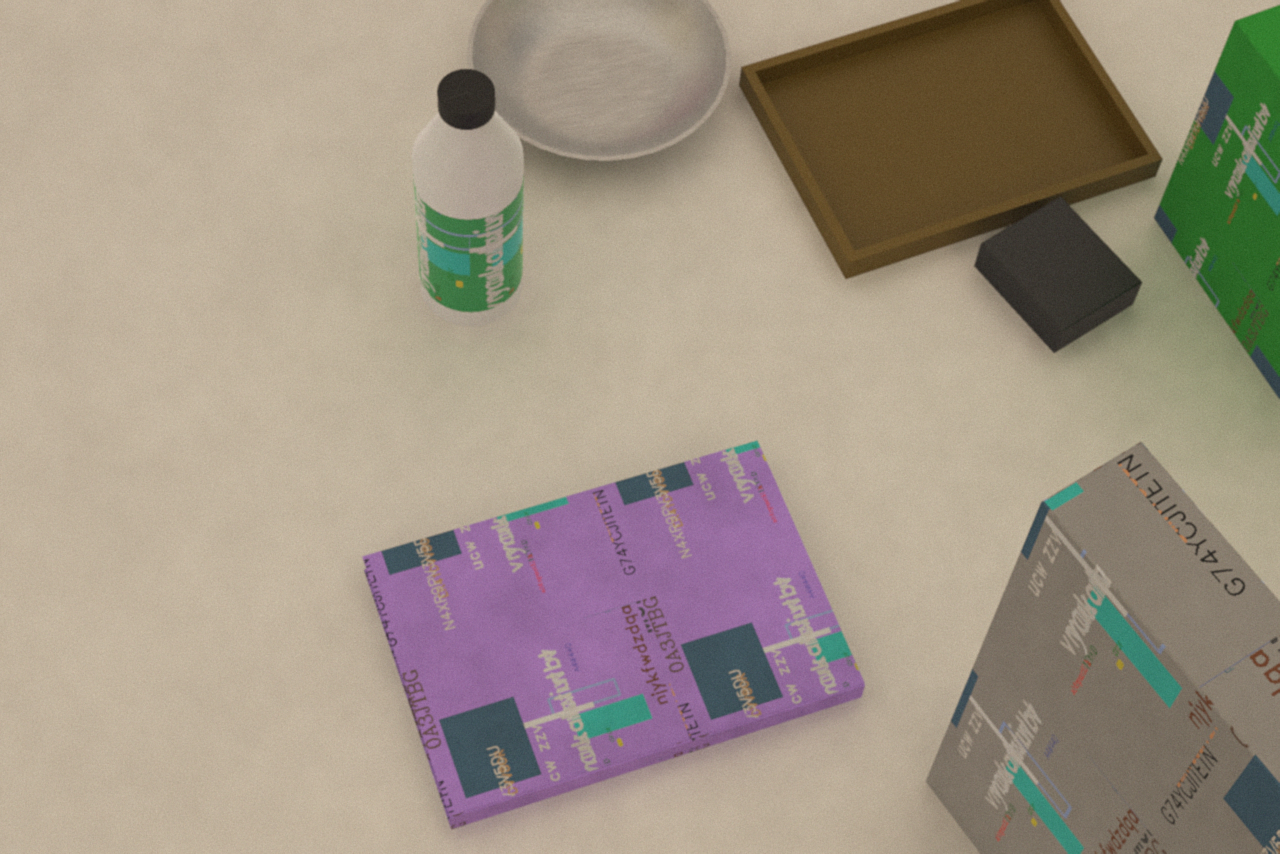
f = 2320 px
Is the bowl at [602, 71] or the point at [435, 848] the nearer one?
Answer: the point at [435, 848]
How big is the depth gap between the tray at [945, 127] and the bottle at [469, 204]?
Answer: 0.19 m
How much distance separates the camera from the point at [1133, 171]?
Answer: 1.40 m
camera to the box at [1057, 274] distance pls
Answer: 1.35 m
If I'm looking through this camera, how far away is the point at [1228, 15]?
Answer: 1.48 m
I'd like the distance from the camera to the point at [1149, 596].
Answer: 0.92 m
